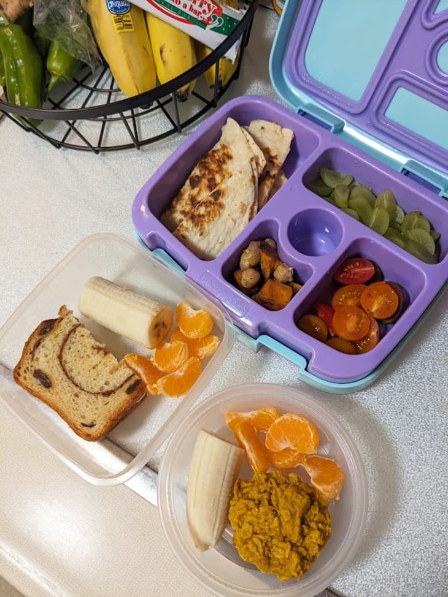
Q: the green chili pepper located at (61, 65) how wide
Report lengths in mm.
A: 34mm.
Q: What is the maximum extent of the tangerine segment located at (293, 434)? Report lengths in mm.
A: 37mm.
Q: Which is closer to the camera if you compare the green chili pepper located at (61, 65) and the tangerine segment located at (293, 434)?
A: The tangerine segment.
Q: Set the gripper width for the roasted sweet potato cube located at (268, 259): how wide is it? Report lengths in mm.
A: 15mm.
